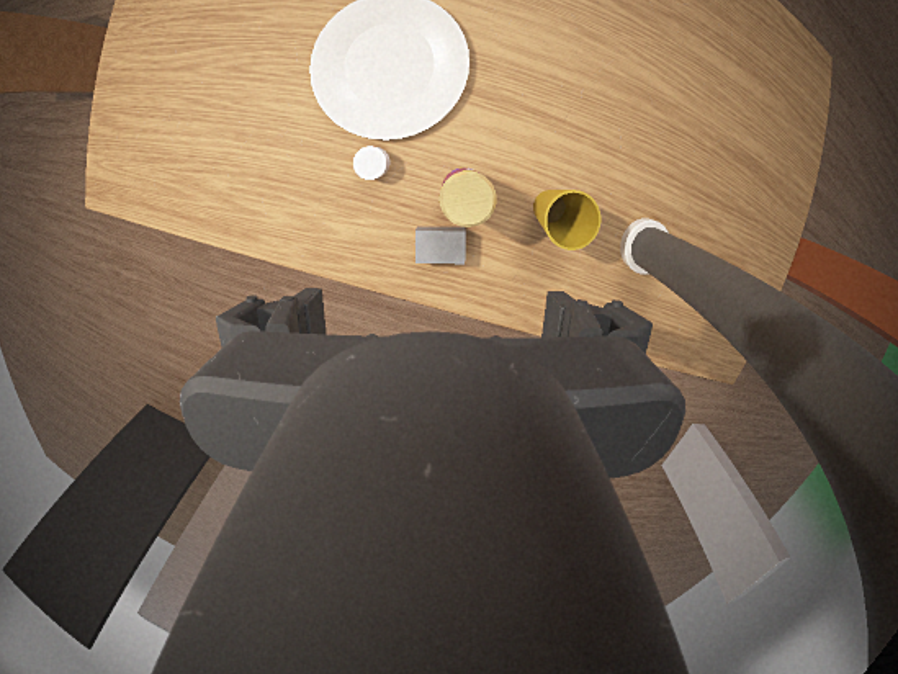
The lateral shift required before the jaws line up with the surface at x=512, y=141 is 11.1 cm to the right.
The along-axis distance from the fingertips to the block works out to 37.3 cm.
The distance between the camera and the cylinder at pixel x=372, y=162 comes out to 48.4 cm.
